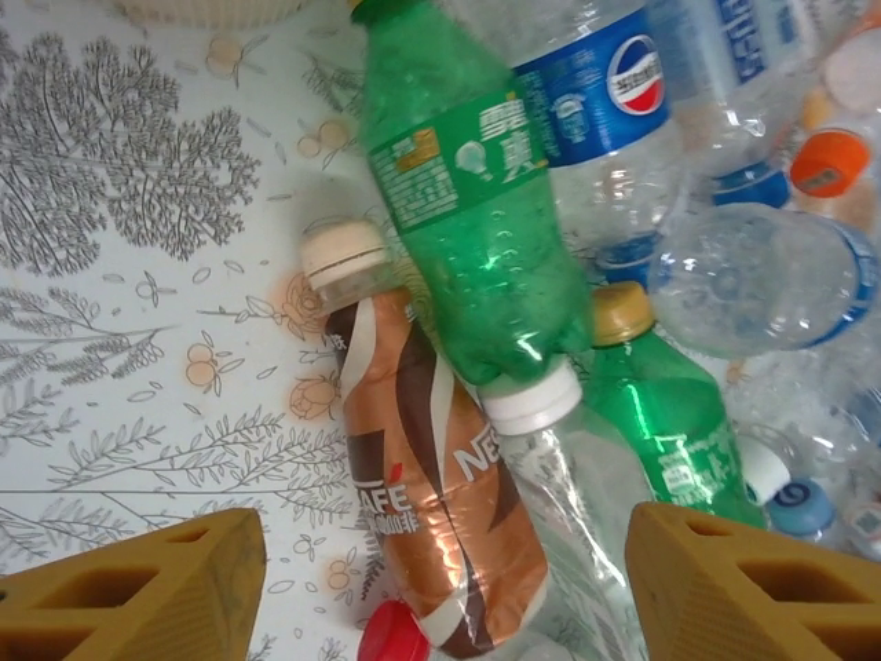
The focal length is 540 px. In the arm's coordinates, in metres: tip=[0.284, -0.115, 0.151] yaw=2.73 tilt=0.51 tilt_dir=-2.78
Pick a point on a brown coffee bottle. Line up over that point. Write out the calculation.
Brown coffee bottle: at (427, 484)
Going straight down, the gripper lands at: (319, 388)
Error right in the image ≈ 0.028 m
Error up in the image ≈ -0.027 m
Image right, in the arm's axes = (cos(yaw), sin(yaw)) = (cos(2.73), sin(2.73)) = (-0.916, 0.400)
Image up, in the arm's axes = (-sin(yaw), cos(yaw)) = (-0.400, -0.916)
Move = error right * image right + error up * image up = 0.028 * (-0.916, 0.400) + (-0.027) * (-0.400, -0.916) = (-0.015, 0.036) m
Target = tip + move = (0.284, -0.115) + (-0.015, 0.036) = (0.269, -0.079) m
Length of the move = sqrt((-0.015)^2 + 0.036^2) = 0.039 m
Lined up before moving (within 0.02 m)? 0.039 >= 0.02, so no
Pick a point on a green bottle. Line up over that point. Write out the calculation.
Green bottle: at (467, 221)
Going straight down, the gripper lands at: (319, 388)
Error right in the image ≈ 0.044 m
Error up in the image ≈ 0.063 m
Image right, in the arm's axes = (cos(yaw), sin(yaw)) = (cos(2.73), sin(2.73)) = (-0.916, 0.400)
Image up, in the arm's axes = (-sin(yaw), cos(yaw)) = (-0.400, -0.916)
Move = error right * image right + error up * image up = 0.044 * (-0.916, 0.400) + 0.063 * (-0.400, -0.916) = (-0.066, -0.040) m
Target = tip + move = (0.284, -0.115) + (-0.066, -0.040) = (0.218, -0.155) m
Length of the move = sqrt((-0.066)^2 + (-0.040)^2) = 0.077 m
Lined up before moving (within 0.02 m)? 0.077 >= 0.02, so no
